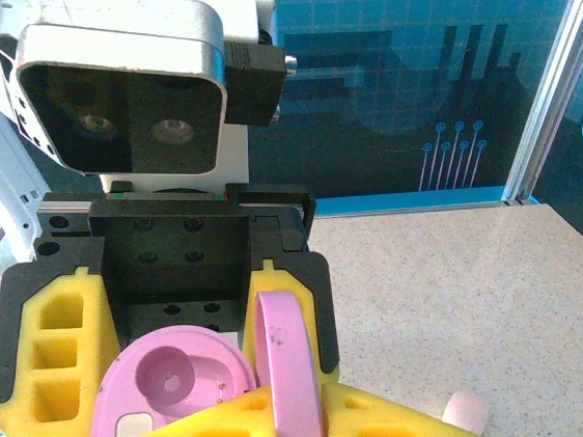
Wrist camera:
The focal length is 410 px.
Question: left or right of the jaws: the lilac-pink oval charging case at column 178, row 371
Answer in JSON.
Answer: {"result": "left"}

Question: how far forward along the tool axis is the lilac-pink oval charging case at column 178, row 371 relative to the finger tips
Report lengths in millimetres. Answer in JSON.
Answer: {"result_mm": 16}

